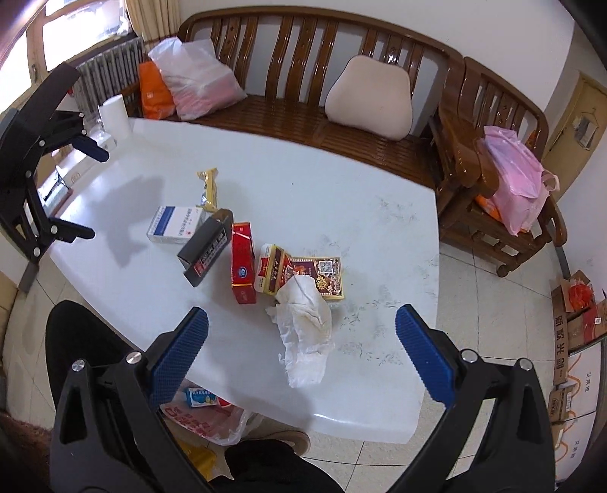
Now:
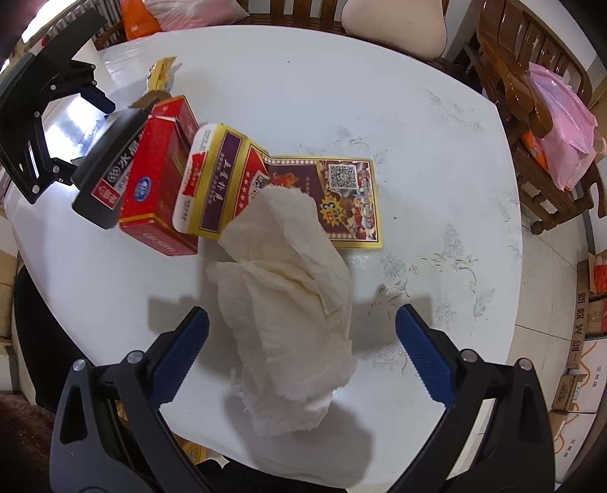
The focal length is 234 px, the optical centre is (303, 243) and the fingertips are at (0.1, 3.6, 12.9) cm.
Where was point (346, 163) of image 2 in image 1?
[327, 260]
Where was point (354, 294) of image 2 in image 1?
[332, 320]
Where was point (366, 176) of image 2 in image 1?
[336, 266]
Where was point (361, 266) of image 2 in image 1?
[335, 307]
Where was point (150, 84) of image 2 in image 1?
[207, 194]
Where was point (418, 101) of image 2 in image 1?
[372, 208]
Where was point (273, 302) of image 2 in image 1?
[300, 320]
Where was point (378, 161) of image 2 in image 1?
[344, 255]
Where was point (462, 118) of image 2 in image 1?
[401, 215]
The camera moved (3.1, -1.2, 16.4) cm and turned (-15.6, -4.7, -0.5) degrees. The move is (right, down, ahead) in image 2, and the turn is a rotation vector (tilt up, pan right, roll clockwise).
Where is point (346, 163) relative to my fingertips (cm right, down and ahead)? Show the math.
Match in image 1: (327, 260)
Lens distortion: too large to triangulate
Depth by eye ≈ 13.7 cm
Right of the camera ≈ 2.6 cm
Down from the camera ≈ -5.0 cm
Offset = (right, down, depth) - fingertips = (2.6, -5.0, 13.7) - (0.1, 3.6, 12.9) = (2.5, -8.6, 0.8) cm
Between the fingers? no
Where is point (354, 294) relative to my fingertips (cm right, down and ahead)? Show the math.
Match in image 1: (332, 320)
Lens distortion: too large to triangulate
Depth by eye ≈ 13.5 cm
Right of the camera = (x - centre x) * depth / focal length = (354 - 303) * 13.5 / 234 = 2.9 cm
Down from the camera = (y - centre y) * depth / focal length = (294 - 243) * 13.5 / 234 = 2.9 cm
Offset = (right, down, depth) - fingertips = (2.9, 2.9, 13.5) - (0.1, 3.6, 12.9) = (2.8, -0.7, 0.6) cm
Between the fingers? maybe
